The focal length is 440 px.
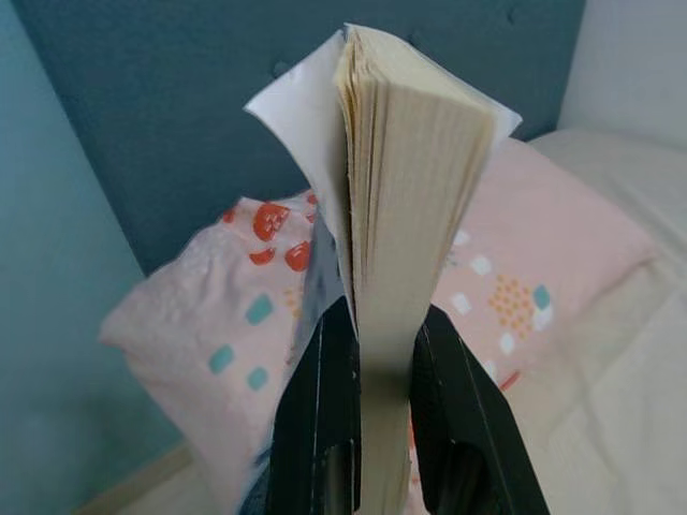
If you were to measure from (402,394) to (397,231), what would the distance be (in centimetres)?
3.6

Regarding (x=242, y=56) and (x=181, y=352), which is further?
(x=242, y=56)

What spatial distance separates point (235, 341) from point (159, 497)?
0.690 meters

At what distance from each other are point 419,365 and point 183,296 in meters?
0.375

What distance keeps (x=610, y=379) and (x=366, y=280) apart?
1.539 ft

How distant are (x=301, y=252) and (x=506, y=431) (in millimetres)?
360

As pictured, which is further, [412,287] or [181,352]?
[181,352]

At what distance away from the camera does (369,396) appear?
0.088 metres

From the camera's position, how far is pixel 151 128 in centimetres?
47.4

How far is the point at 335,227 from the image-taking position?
78mm

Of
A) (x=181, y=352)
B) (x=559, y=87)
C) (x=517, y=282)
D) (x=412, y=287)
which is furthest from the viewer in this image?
(x=559, y=87)

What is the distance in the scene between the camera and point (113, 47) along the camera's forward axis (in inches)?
16.54

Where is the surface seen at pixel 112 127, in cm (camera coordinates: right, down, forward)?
(-24.0, -13.2, 45.2)

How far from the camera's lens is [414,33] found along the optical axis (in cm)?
67.0

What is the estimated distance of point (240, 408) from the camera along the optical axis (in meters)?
0.336

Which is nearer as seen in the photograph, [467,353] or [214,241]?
[467,353]

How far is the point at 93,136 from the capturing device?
0.447 meters

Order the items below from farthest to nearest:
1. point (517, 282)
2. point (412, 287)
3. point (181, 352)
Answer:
point (517, 282) → point (181, 352) → point (412, 287)

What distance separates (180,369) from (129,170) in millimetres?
244

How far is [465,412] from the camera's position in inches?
2.74

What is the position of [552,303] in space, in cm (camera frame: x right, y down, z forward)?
(21.5, 5.0, 45.0)

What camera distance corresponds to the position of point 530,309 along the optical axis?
0.444 metres

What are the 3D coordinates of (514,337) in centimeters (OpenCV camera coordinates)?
(16.6, 8.0, 42.4)
